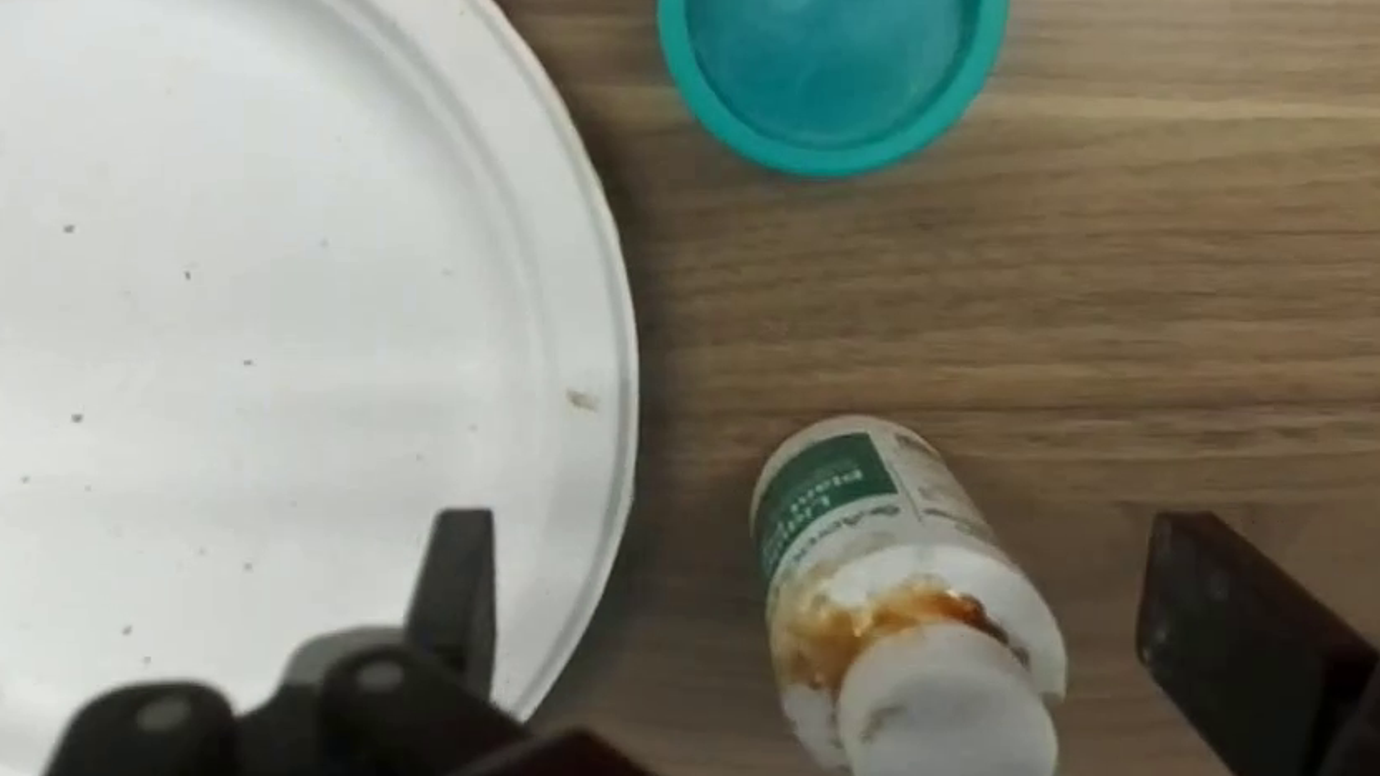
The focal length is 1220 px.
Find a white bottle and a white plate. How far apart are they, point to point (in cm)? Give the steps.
White bottle: at (909, 620), depth ≈ 16.8 cm
White plate: at (83, 276), depth ≈ 24.9 cm
Difference in the image plane ≈ 15.8 cm
Depth difference = 24.9 − 16.8 = 8.1 cm
Straight-line distance = √(difference in the image plane² + depth difference²) = √(15.8² + 8.1²) = 17.8 cm
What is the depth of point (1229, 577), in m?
0.139
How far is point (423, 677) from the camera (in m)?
0.114
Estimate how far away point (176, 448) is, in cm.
25.6
